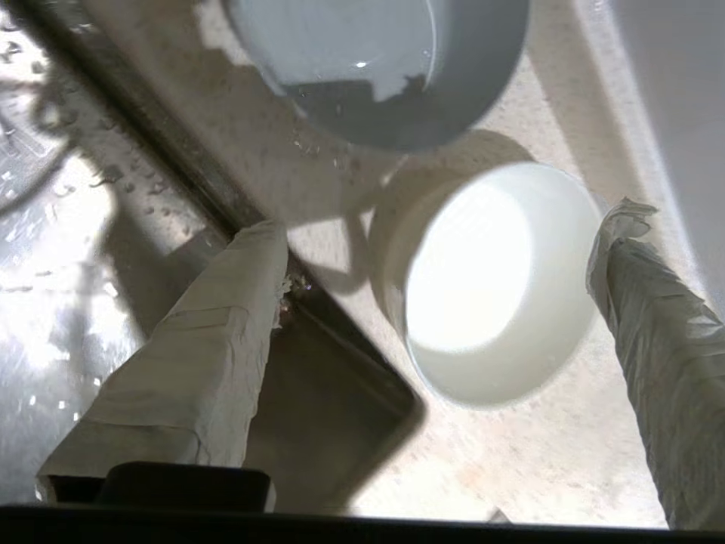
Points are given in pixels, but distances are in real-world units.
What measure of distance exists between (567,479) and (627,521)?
8.9 centimetres

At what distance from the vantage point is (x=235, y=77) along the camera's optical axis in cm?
21.7

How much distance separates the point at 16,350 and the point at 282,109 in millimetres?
308

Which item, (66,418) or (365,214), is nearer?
(365,214)

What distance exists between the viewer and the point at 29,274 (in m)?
0.381

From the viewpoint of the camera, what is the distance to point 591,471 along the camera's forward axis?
0.346 meters

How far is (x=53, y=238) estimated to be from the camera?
38.2 centimetres

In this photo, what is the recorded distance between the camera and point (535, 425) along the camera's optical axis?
317mm

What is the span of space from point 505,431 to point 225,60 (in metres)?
0.263

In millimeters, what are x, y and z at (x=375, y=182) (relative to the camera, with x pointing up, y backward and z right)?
(44, -242, 7)

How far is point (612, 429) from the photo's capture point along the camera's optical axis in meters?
0.345

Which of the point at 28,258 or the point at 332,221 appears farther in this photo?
the point at 28,258

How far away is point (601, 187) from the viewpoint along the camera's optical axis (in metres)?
0.276

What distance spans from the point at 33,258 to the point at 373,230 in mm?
285

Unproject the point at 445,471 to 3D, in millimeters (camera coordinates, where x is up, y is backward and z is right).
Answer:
(-123, -296, 52)

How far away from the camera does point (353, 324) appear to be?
25.6 centimetres
